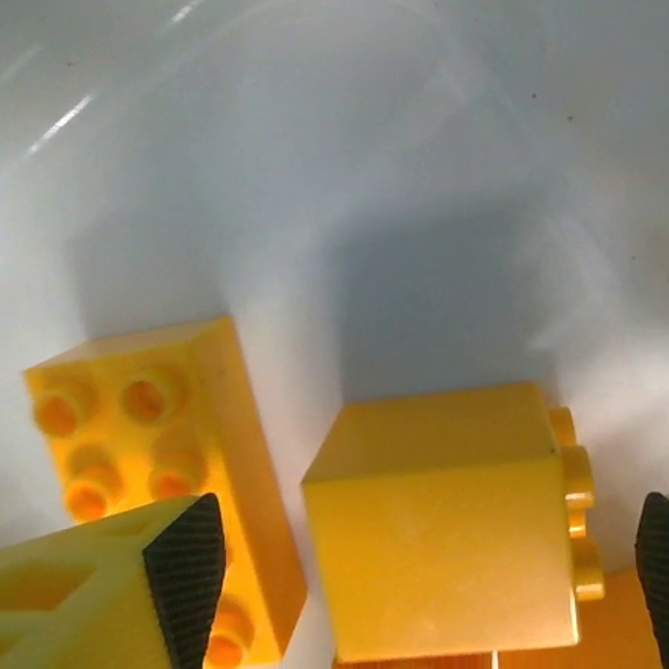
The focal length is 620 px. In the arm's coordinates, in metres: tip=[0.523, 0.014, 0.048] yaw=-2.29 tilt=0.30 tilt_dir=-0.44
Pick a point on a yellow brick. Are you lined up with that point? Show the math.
Yellow brick: at (449, 481)
Where the gripper would land: (430, 526)
Error right in the picture: about 0.003 m
Error up in the picture: about 0.008 m
Picture right, in the arm's axes = (cos(yaw), sin(yaw)) = (cos(-2.29), sin(-2.29)) = (-0.659, -0.752)
Picture up, in the arm's axes = (-sin(yaw), cos(yaw)) = (0.752, -0.659)
Move = error right * picture right + error up * picture up = 0.003 * (-0.659, -0.752) + 0.008 * (0.752, -0.659) = (0.004, -0.008) m
Target = tip + move = (0.523, 0.014) + (0.004, -0.008) = (0.527, 0.006) m
Distance to move = sqrt(0.004^2 + (-0.008)^2) = 0.009 m
Lined up (within 0.02 m)? 0.009 < 0.02, so yes
